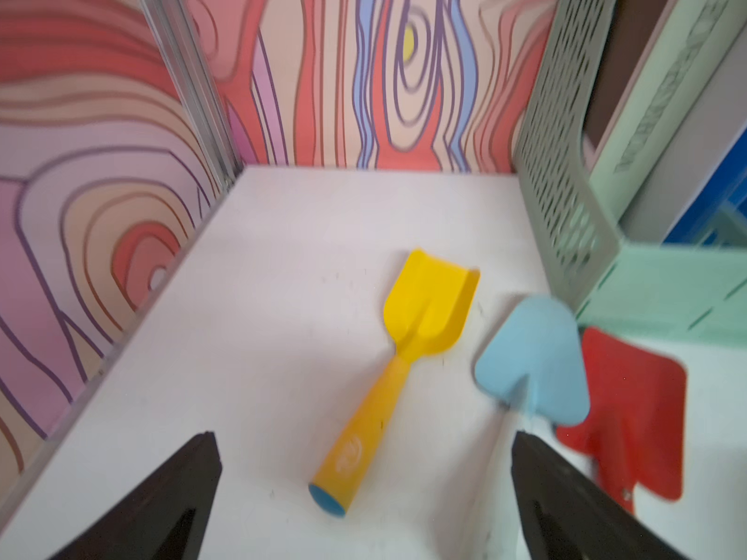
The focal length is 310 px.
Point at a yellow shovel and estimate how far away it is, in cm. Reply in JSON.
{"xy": [426, 310], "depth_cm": 27.3}
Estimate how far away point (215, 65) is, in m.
0.400
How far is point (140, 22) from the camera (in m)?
0.332
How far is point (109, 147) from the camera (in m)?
0.305
